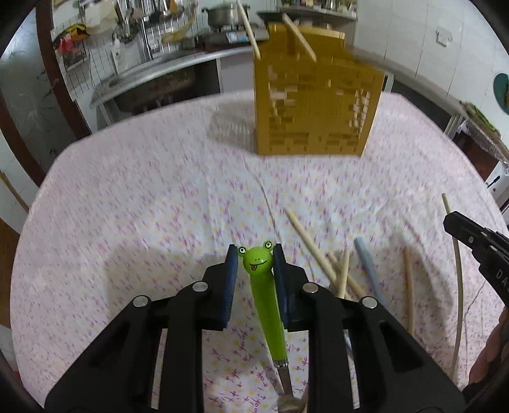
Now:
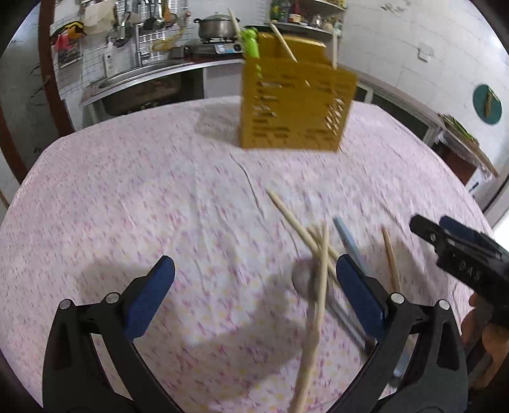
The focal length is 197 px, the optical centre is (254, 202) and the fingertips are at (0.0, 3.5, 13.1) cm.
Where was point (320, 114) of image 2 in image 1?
[342, 116]
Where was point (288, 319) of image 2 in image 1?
[298, 348]
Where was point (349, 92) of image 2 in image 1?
[374, 92]
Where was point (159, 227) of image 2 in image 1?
[173, 251]
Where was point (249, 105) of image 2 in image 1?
[264, 110]
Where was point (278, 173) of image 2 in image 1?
[297, 186]
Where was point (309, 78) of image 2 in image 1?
[329, 77]
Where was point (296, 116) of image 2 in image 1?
[316, 119]
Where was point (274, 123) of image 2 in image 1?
[292, 128]
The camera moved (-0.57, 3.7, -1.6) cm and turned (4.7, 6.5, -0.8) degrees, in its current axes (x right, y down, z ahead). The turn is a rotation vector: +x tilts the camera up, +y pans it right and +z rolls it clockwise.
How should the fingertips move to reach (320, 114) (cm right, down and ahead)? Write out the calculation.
Match in image 1: (342, 116)
Lens distortion: large, but it mostly cancels out here
Without the rotation = (342, 116) rotated by (-4.7, -6.5, 0.8) degrees = (315, 139)
Parallax in y = 139 − 114 = 25 px
Pixels from centre = 139 − 202 = -63 px
Depth = (focal length × move down − pixels from centre × move ahead) / parallax = (197 × 3.7 − (-63) × (-1.6)) / 25 = (728.9 − 100.8) / 25 = 628.1 / 25 = 25.1 cm
Right of the camera ≈ 9.4 cm
Down from the camera ≈ -12.7 cm
Offset = (right, down, depth) − fingertips = (9.4, -12.7, 25.1) − (0.0, 3.5, 13.1) = (9.4, -16.2, 12.0) cm
Would closing now pinch that exact spot? no
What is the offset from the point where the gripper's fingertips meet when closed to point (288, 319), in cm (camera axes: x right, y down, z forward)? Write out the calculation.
Match in image 1: (298, 348)
Lens distortion: too large to triangulate
Estimated depth ≈ 13.2 cm
Right of the camera ≈ 2.6 cm
Down from the camera ≈ 9.1 cm
Offset = (right, down, depth) − fingertips = (2.6, 9.1, 13.2) − (0.0, 3.5, 13.1) = (2.6, 5.6, 0.1) cm
Would closing now pinch that exact spot? no
